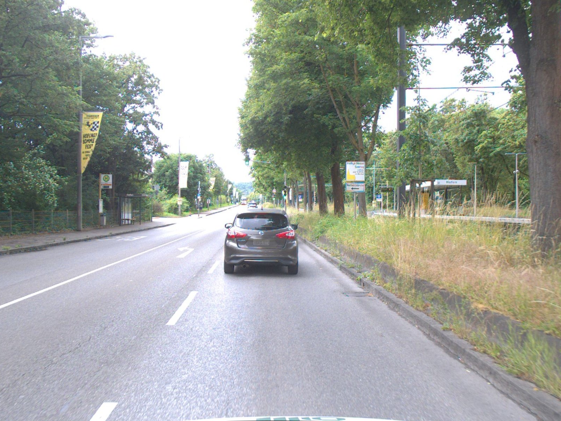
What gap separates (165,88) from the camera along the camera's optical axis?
44907 millimetres

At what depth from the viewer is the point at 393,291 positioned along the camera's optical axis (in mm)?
9708

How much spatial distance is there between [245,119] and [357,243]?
1528 cm

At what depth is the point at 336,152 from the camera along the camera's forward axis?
29962 mm

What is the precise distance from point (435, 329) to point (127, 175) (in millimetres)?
40115

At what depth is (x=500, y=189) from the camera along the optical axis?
35.4 ft

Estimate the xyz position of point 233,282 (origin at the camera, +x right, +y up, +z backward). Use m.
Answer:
(-0.99, -1.44, -11.91)

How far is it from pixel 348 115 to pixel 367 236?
1472 centimetres

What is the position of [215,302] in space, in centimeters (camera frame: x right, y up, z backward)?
(-106, -144, -921)

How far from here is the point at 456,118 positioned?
5328 centimetres

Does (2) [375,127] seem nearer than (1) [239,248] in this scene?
No

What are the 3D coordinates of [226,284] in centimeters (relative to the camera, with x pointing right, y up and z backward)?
(-110, -143, -1156)

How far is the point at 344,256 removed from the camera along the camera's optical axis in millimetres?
15988

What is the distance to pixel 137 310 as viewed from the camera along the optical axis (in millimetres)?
8313

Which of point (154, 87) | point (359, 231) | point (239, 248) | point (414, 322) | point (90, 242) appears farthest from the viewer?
point (154, 87)

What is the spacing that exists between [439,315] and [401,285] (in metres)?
1.76

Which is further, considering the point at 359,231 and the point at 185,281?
the point at 359,231

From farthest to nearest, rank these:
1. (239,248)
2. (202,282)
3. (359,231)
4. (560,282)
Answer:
(359,231) → (239,248) → (202,282) → (560,282)

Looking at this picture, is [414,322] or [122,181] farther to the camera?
[122,181]

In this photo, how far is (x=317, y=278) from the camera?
1280 centimetres

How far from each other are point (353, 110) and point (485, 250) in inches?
668

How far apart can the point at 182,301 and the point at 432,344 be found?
4.20 metres

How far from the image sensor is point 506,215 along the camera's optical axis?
11.4 meters
